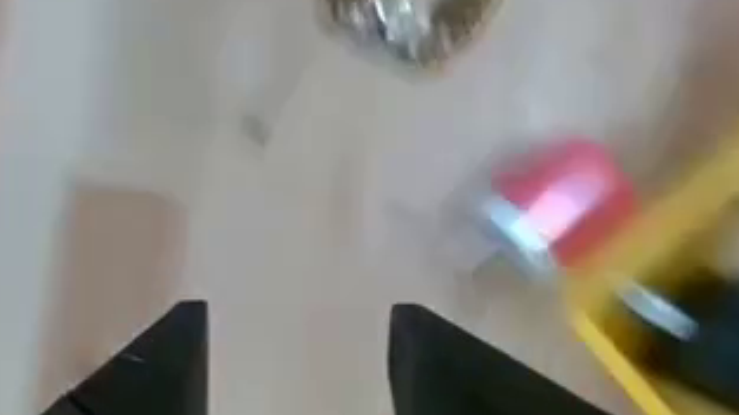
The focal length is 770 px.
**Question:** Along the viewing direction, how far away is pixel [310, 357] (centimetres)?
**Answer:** ~24.1 cm

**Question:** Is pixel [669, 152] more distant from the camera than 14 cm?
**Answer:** Yes

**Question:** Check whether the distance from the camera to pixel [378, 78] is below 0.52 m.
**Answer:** Yes

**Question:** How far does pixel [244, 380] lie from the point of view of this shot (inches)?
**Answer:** ~9.4 in

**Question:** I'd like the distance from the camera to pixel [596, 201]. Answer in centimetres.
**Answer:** ~22.5 cm

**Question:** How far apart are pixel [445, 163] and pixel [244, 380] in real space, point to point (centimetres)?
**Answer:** ~9.2 cm

